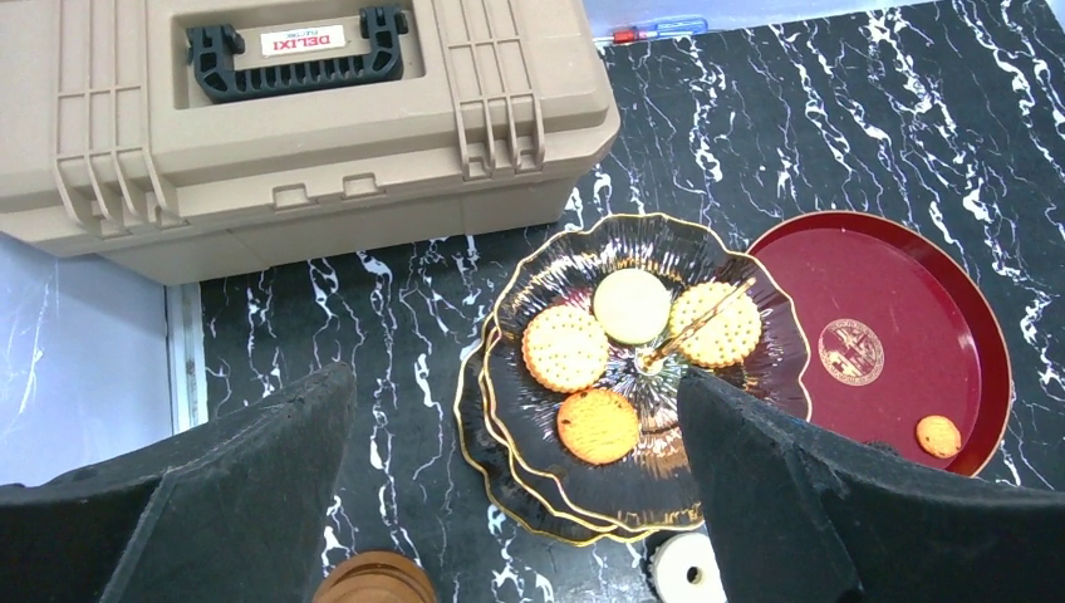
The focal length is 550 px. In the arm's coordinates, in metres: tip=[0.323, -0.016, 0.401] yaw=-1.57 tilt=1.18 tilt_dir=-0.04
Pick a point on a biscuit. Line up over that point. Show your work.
Biscuit: at (597, 413)
Going straight down, the gripper lands at: (495, 419)
Error right in the image: about 0.054 m
Error up in the image: about 0.004 m
Image right, in the arm's axes = (cos(yaw), sin(yaw)) = (cos(-1.57), sin(-1.57)) = (0.001, -1.000)
Image up, in the arm's axes = (-sin(yaw), cos(yaw)) = (1.000, 0.001)
Move = error right * image right + error up * image up = 0.054 * (0.001, -1.000) + 0.004 * (1.000, 0.001) = (0.004, -0.054) m
New position = tip + move = (0.323, -0.016) + (0.004, -0.054) = (0.327, -0.070) m
Length of the move = sqrt(0.004^2 + (-0.054)^2) = 0.054 m
Lined up before the move (within 0.02 m)? 0.054 >= 0.02, so no
